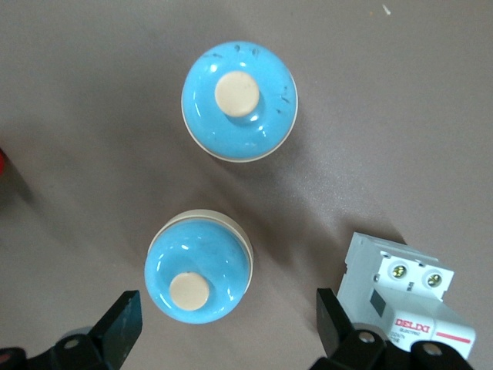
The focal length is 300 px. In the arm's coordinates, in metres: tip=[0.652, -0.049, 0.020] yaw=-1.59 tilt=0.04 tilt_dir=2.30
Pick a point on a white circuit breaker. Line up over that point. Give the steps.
White circuit breaker: at (394, 285)
Going straight down, the gripper lands at: (228, 294)
Offset right in the image ~ 0.082 m
Offset up in the image ~ 0.015 m
Image right, in the arm's axes = (cos(yaw), sin(yaw)) = (cos(-1.59), sin(-1.59)) = (-0.019, -1.000)
Image up, in the arm's axes = (-sin(yaw), cos(yaw)) = (1.000, -0.019)
Move = offset right * image right + offset up * image up = 0.082 * (-0.019, -1.000) + 0.015 * (1.000, -0.019) = (0.013, -0.082) m
Goal = tip + move = (0.652, -0.049) + (0.013, -0.082) = (0.665, -0.131) m
Length of the move = sqrt(0.013**2 + (-0.082)**2) = 0.083 m
Lined up before the move (within 0.02 m)? 0.083 >= 0.02, so no
